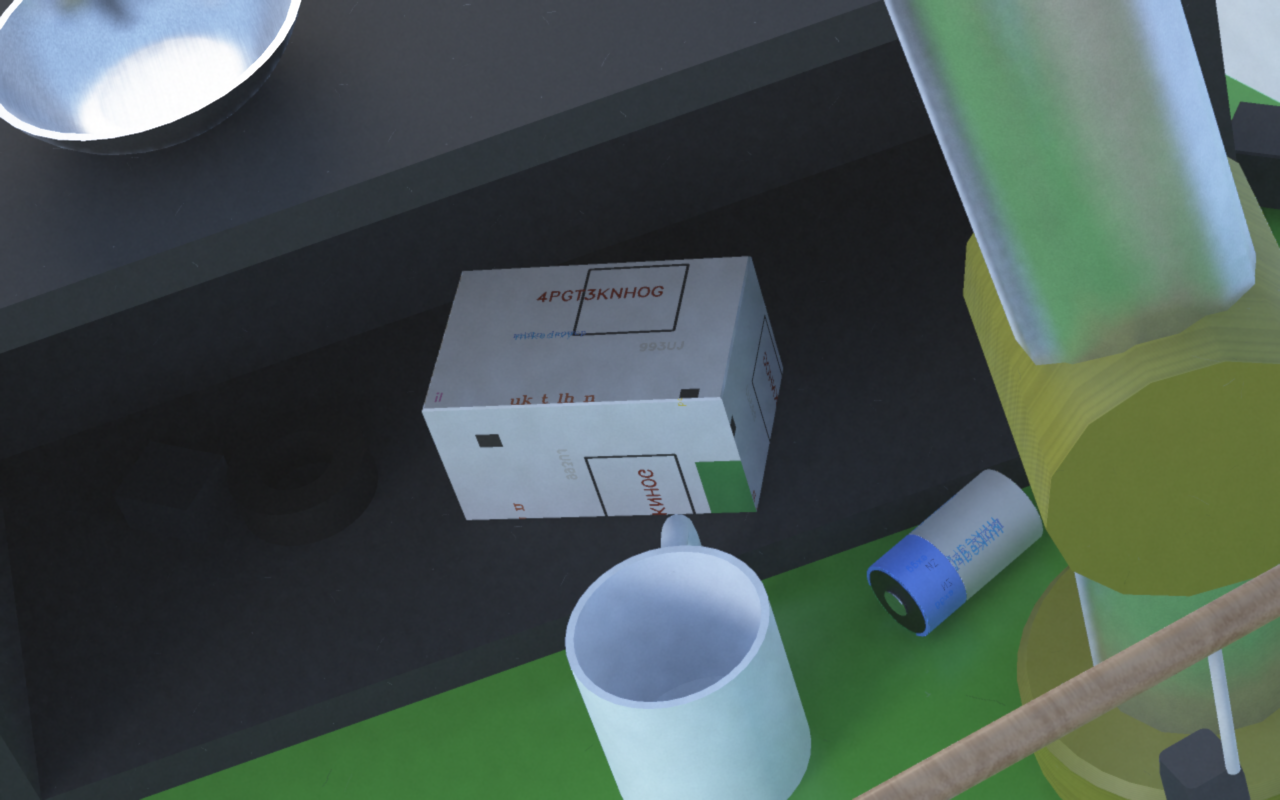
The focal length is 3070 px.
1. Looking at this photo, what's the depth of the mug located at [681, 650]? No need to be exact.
1.14 meters
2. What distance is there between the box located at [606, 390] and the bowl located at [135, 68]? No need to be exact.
0.22 meters
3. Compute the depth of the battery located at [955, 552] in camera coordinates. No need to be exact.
1.14 meters
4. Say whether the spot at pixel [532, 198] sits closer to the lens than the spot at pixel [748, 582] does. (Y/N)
N
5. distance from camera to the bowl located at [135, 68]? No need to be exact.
1.08 meters
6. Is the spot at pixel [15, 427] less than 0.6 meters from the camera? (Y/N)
N
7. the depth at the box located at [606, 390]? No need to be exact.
1.16 meters
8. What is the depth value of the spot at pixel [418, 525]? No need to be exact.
1.23 meters
